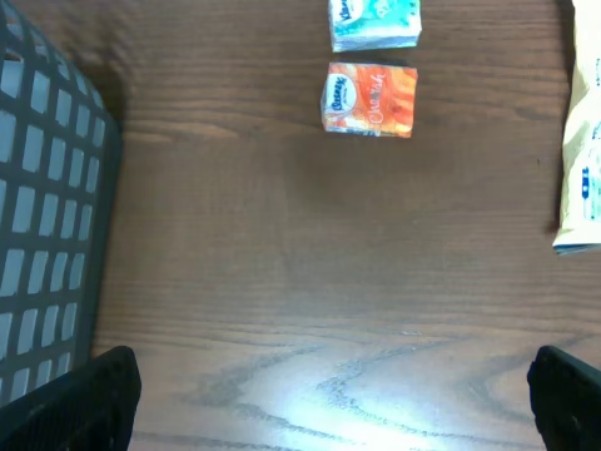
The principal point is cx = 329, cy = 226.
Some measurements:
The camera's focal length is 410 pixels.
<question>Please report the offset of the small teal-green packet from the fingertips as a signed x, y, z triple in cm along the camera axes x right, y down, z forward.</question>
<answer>[3.6, -20.0, 23.8]</answer>
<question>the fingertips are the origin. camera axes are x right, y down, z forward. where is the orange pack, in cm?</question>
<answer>[3.3, -14.4, 23.3]</answer>
